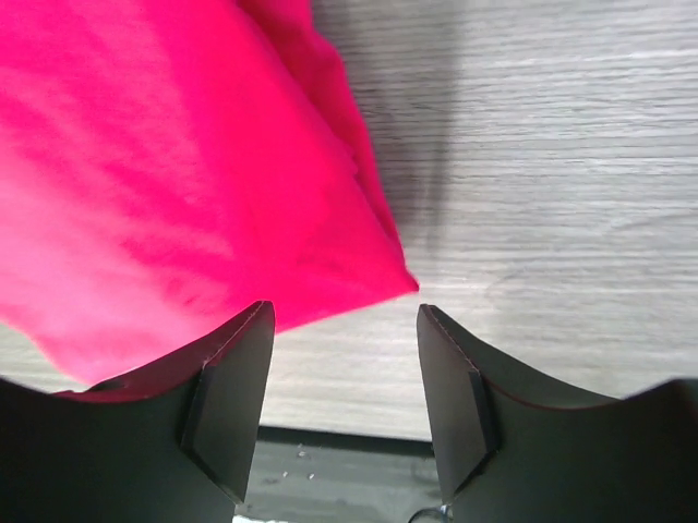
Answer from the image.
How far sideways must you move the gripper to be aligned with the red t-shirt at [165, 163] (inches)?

The horizontal offset in the image from the tool tip to the red t-shirt at [165, 163] is 2.4 inches to the left.

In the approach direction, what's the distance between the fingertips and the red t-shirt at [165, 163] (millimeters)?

The gripper's remaining advance to be level with the red t-shirt at [165, 163] is 35 millimeters.

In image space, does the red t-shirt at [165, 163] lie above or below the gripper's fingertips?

In the 2D image, the red t-shirt at [165, 163] is above the gripper's fingertips.

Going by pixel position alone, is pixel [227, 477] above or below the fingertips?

In the frame, pixel [227, 477] is below the fingertips.

